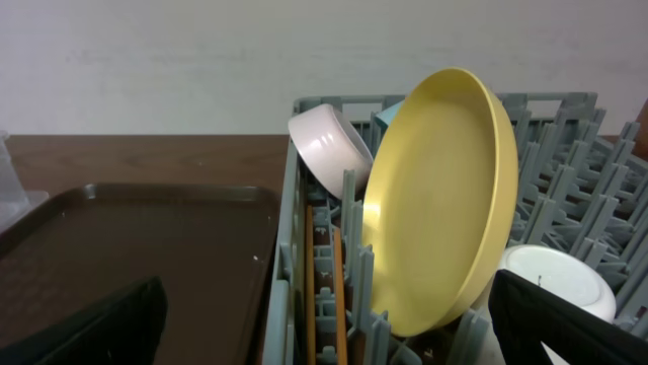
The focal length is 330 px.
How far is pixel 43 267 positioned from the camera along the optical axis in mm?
328

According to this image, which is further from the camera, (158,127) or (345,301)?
(158,127)

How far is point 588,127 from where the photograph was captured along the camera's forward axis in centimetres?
47.3

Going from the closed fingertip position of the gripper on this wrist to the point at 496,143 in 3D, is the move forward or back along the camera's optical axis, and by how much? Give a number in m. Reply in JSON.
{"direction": "forward", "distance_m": 0.056}

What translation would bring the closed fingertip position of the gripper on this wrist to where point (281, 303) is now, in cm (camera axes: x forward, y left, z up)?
(7.8, 2.0, -3.0)

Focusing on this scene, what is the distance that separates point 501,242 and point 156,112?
60.7 cm

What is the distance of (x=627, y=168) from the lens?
1.256 feet

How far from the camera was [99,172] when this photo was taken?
0.49 meters

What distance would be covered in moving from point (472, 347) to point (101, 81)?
2.179 feet

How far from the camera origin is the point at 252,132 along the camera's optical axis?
23.94 inches

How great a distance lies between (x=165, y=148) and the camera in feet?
1.86

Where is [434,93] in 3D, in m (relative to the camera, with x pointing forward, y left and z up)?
(0.261, -0.091, 0.069)

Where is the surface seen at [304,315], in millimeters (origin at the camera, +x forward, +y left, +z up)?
(252, 13, -104)

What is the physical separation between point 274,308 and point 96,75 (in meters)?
0.59

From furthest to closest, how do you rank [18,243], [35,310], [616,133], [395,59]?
1. [616,133]
2. [395,59]
3. [18,243]
4. [35,310]

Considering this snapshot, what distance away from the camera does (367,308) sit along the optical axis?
0.25 meters

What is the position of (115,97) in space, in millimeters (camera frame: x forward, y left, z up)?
(584, 367, 149)

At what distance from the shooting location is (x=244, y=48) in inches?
21.05

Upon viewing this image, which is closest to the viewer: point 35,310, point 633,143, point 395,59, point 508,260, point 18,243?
point 508,260

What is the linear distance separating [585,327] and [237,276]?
293 millimetres

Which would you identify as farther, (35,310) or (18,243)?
(18,243)

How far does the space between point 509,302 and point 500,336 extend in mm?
12

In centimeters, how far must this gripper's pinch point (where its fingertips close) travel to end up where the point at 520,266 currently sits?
14.8

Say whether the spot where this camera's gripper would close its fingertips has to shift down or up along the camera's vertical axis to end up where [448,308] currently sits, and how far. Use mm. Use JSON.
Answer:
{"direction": "down", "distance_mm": 28}

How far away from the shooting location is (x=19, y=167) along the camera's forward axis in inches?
20.27

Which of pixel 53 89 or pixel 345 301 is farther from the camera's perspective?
pixel 53 89

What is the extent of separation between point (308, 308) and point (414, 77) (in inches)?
17.05
